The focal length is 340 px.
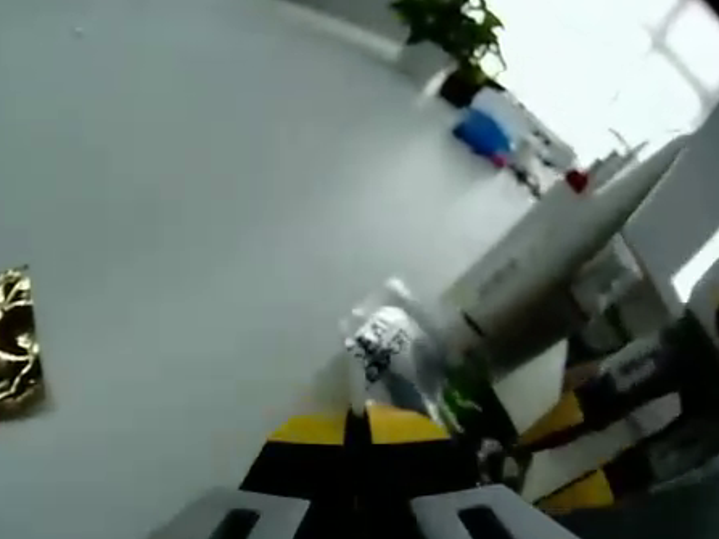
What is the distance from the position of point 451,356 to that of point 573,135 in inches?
88.84

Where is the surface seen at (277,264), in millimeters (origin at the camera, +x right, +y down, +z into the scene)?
(-44, -2, 179)

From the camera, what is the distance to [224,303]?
0.147 m

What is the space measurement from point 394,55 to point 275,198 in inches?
45.01

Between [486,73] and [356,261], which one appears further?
[486,73]

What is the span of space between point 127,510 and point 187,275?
0.106 meters

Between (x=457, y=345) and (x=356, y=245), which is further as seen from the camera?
(x=356, y=245)

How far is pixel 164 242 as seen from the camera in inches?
5.79

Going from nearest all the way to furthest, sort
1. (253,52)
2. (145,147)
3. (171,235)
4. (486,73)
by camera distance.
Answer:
(171,235) → (145,147) → (253,52) → (486,73)

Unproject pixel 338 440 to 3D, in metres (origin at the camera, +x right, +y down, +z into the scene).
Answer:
(-0.005, 0.048, 0.087)

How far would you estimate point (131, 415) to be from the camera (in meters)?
0.095

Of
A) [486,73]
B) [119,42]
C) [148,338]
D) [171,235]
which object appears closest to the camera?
[148,338]

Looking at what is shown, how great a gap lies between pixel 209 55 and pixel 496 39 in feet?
2.755

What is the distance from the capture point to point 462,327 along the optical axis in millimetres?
187

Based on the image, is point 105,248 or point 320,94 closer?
point 105,248

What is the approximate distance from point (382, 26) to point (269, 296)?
8.462 feet

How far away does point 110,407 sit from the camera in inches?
3.60

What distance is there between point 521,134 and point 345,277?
596mm

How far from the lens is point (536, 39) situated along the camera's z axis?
1.604 metres

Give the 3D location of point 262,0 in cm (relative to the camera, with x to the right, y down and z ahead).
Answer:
(-27.2, -77.5, 73.3)

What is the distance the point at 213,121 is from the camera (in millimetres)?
230

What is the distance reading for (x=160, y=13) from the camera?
1.099 feet

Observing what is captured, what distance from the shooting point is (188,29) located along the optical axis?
335 mm
